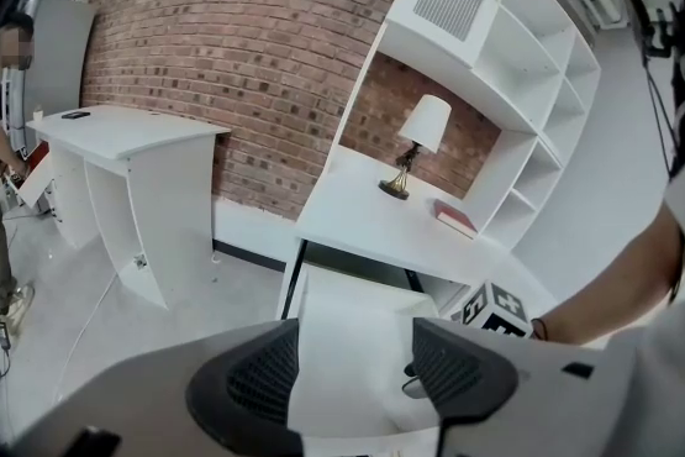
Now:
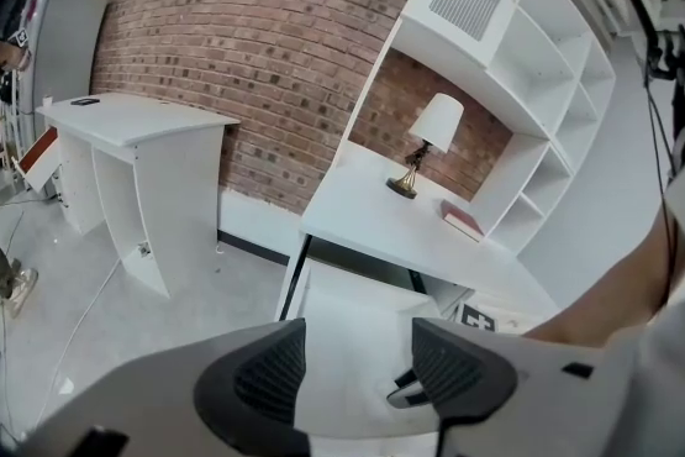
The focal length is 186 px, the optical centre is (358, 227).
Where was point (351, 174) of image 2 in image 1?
[343, 178]
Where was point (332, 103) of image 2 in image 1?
[322, 108]
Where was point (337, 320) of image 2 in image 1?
[336, 323]
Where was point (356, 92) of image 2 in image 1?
[344, 96]
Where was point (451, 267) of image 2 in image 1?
[445, 265]
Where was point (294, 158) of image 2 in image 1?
[286, 165]
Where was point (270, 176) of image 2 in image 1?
[263, 183]
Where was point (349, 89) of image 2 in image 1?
[338, 94]
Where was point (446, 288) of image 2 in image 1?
[442, 285]
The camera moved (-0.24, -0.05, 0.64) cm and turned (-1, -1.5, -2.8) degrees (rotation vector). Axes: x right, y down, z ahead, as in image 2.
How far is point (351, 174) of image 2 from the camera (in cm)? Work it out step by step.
In image 1: (343, 178)
Lens distortion: small
Corrected for the turn = (343, 178) rotated by (1, 1.5, 2.8) degrees = (350, 174)
Shift in x = 350 - 351 = -1 px, too small to triangulate
Depth ≈ 62.2 cm
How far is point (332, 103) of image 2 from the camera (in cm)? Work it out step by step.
In image 1: (322, 108)
Lens distortion: too large to triangulate
Depth ≈ 73.0 cm
